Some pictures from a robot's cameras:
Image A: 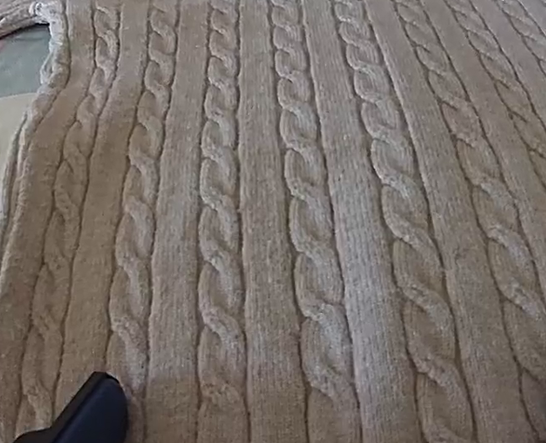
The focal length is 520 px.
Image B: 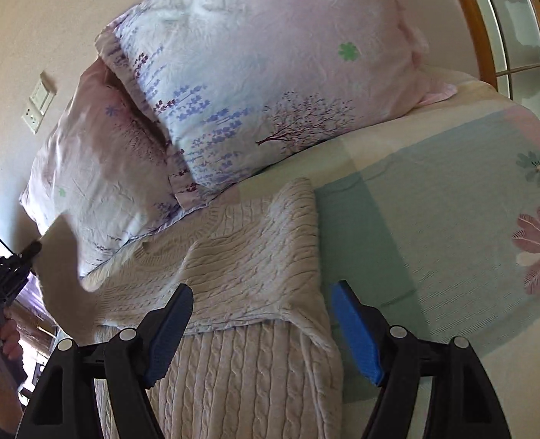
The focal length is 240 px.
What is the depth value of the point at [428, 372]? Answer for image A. 106 millimetres
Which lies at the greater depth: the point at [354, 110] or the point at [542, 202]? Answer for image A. the point at [354, 110]
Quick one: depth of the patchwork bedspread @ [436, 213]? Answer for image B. 166 millimetres
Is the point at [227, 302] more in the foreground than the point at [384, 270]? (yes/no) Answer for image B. no
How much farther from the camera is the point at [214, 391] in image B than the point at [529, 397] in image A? 61 millimetres
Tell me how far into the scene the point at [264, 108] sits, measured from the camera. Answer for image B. 283 millimetres
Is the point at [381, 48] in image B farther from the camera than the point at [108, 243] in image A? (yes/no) yes
